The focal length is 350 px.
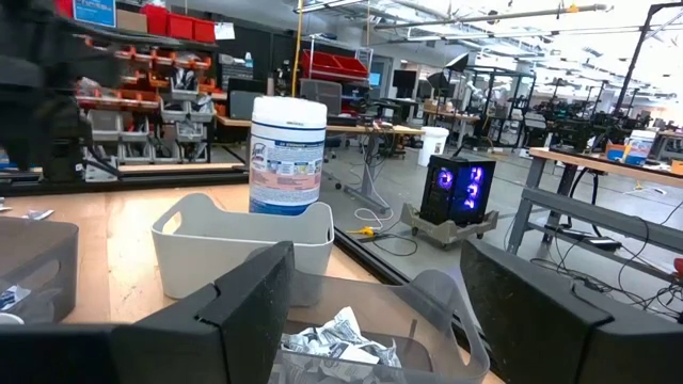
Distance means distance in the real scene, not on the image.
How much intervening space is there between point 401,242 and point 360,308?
2.48 m

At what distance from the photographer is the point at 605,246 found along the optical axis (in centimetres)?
237.5

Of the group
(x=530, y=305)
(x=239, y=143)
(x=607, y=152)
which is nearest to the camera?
(x=530, y=305)

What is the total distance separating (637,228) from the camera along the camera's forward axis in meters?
1.71

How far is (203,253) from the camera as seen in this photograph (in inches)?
14.70

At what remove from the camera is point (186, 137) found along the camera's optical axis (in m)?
2.28

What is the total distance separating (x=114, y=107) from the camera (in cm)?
205.2

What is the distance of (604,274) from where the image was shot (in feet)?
8.26

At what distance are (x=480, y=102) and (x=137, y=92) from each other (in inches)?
180.83

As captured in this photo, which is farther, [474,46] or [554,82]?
[474,46]

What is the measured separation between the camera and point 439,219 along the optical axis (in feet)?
9.23

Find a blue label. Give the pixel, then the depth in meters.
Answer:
(285, 155), 0.489 meters

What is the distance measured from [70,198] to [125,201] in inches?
3.52

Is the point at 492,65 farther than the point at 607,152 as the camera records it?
Yes

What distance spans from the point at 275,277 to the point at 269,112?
0.42 m

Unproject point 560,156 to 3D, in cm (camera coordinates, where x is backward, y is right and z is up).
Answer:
(-190.0, 120.6, 20.6)

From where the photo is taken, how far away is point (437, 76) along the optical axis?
16.233 feet

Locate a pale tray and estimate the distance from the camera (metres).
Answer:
[240, 251], 0.372 metres

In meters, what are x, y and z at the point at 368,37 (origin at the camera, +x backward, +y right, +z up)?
(-5.143, 0.389, 2.319)
